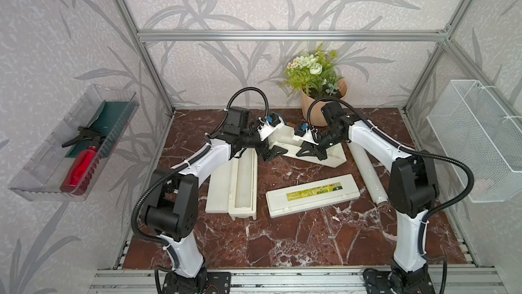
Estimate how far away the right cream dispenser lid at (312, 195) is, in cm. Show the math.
Opposite edges: (267, 205), (356, 185)
Actual size ≈ 34.4 cm
Apparent size = √((356 - 267)² + (205 - 185)²) = 91 px
Focal length ≈ 250 px
Depth = focal length × actual size / apparent size = 250 × 34.4 / 91 = 94.5 cm
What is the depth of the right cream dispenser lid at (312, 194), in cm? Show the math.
Opposite edges: (309, 182), (315, 207)
Actual size ≈ 9.2 cm
Apparent size = √((315 - 309)² + (207 - 182)²) = 26 px
Depth = focal length × actual size / apparent size = 250 × 9.2 / 26 = 88.5 cm
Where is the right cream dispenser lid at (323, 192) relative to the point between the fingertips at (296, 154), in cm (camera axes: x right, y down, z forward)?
10.0, 14.2, 2.5
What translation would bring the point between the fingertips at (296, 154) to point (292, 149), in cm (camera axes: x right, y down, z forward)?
-1.9, -2.2, -3.2
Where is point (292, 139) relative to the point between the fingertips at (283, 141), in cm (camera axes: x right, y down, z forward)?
2.7, -1.0, -7.9
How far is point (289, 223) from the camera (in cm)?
87.6
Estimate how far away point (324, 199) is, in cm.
91.1
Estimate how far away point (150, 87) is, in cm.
109.6
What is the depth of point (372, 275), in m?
0.764
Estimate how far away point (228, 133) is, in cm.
74.5
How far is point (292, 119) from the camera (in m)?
1.186
